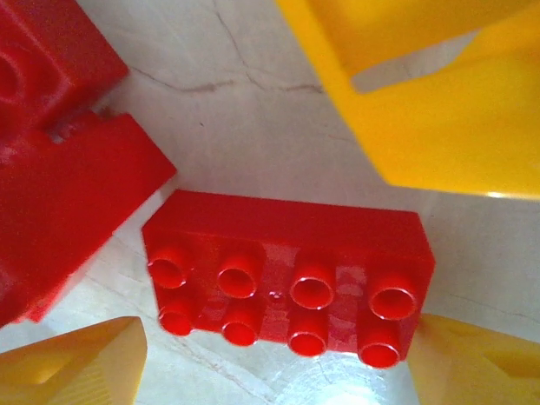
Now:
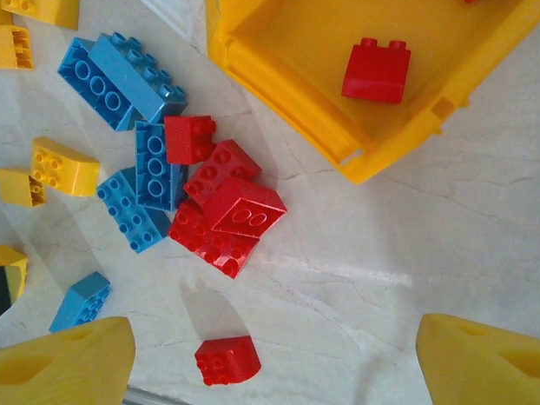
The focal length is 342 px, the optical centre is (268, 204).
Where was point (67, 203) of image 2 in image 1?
out of view
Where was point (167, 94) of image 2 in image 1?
out of view
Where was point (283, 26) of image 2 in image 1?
out of view
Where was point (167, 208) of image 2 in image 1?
out of view
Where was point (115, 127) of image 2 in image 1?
out of view
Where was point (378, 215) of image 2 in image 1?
hidden
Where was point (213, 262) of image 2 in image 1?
out of view
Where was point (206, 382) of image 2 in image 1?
out of view
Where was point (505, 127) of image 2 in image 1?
out of view
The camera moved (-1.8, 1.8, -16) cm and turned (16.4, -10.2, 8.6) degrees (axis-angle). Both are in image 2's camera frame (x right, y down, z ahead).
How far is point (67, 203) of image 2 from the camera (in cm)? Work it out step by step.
In image 1: out of view, so can't triangulate
Depth by eye ≈ 31.3 cm
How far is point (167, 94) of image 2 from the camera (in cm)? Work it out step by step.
In image 1: out of view, so can't triangulate
Depth by eye ≈ 22.6 cm
